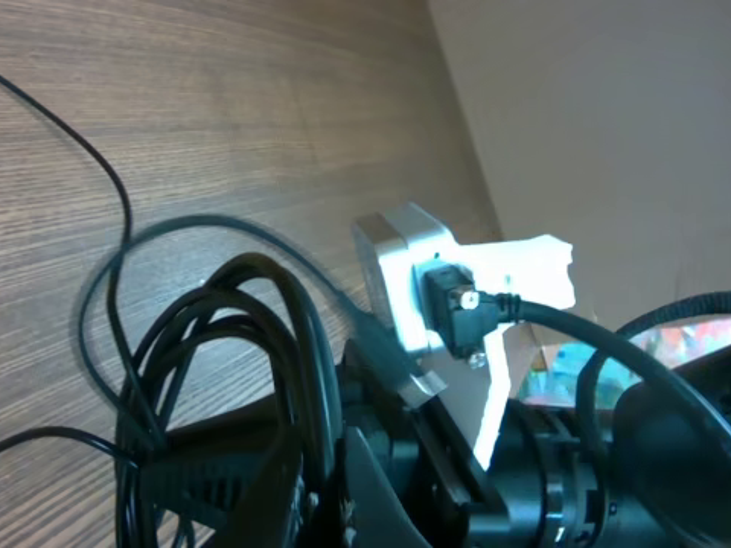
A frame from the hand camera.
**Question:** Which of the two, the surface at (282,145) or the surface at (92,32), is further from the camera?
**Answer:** The surface at (282,145).

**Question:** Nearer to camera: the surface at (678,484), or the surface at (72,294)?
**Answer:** The surface at (678,484).

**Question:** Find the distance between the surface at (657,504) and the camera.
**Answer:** 6.3 in.

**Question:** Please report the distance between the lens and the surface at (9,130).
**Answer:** 10.0 in.

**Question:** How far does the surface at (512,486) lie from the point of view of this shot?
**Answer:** 6.5 in.

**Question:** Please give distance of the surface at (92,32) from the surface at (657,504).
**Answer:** 15.1 in.

